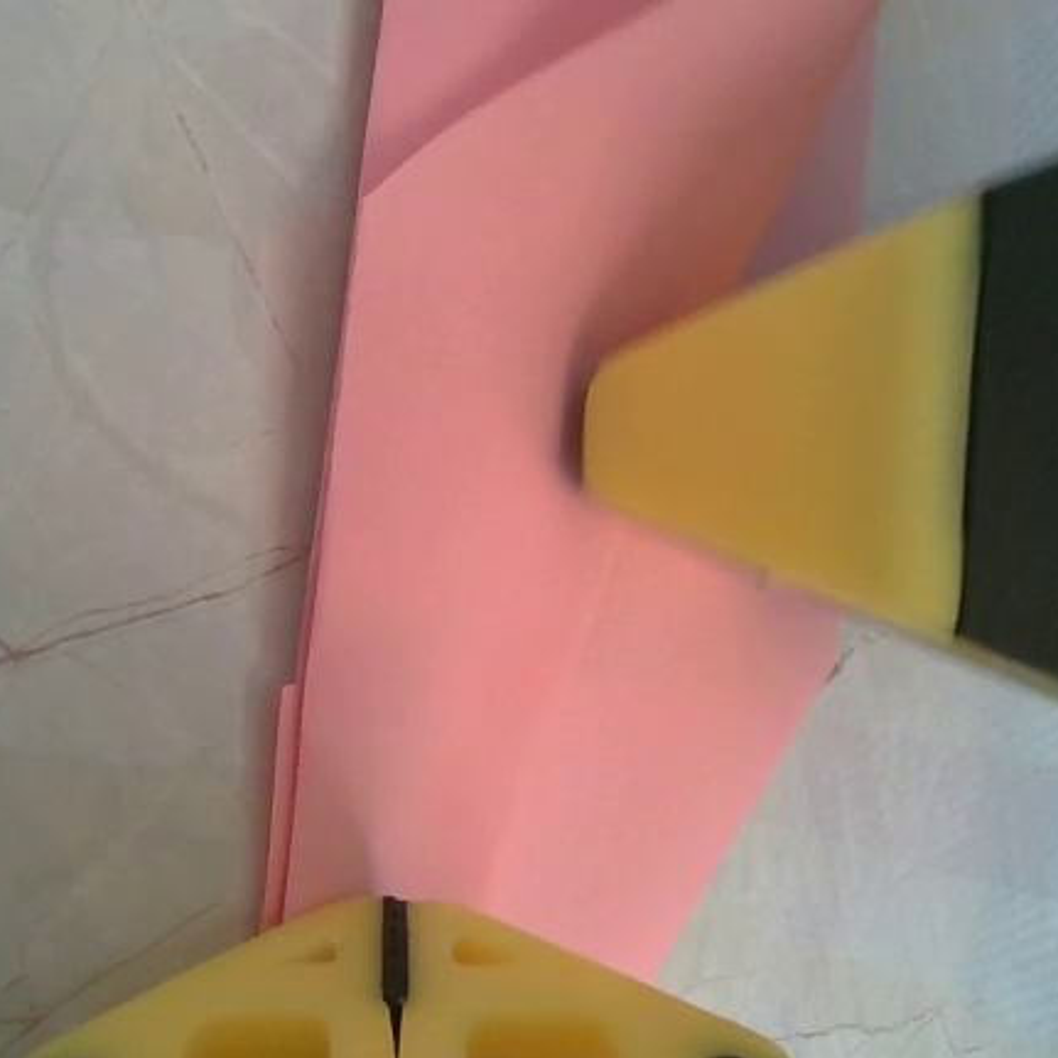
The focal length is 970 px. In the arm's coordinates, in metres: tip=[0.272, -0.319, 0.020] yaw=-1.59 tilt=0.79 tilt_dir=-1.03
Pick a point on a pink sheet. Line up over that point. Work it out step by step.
Pink sheet: at (541, 713)
Spot straight below the gripper: (369, 942)
Gap right in the image ≈ 0.024 m
Gap up in the image ≈ 0.020 m
Image right, in the arm's axes = (cos(yaw), sin(yaw)) = (cos(-1.59), sin(-1.59)) = (-0.019, -1.000)
Image up, in the arm's axes = (-sin(yaw), cos(yaw)) = (1.000, -0.019)
Move = gap right * image right + gap up * image up = 0.024 * (-0.019, -1.000) + 0.020 * (1.000, -0.019) = (0.020, -0.024) m
Goal = tip + move = (0.272, -0.319) + (0.020, -0.024) = (0.292, -0.343) m
Length of the move = sqrt(0.020^2 + (-0.024)^2) = 0.031 m
Lined up to begin with (within 0.02 m)? 0.031 >= 0.02, so no
